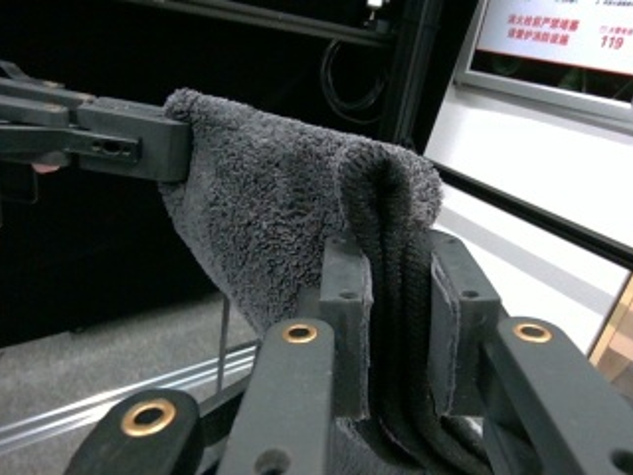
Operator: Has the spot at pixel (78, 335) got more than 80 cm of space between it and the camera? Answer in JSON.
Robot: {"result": true}
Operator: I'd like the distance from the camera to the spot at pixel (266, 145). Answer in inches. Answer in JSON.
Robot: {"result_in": 5.6}
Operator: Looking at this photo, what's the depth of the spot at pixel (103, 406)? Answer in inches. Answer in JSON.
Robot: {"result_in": 49.4}
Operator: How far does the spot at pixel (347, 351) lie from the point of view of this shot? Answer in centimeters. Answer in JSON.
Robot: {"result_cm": 7.8}
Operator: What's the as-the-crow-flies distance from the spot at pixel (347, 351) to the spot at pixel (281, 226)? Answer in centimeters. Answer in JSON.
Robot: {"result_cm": 6.0}
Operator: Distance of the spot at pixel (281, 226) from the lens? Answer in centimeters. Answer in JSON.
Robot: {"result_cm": 13.0}
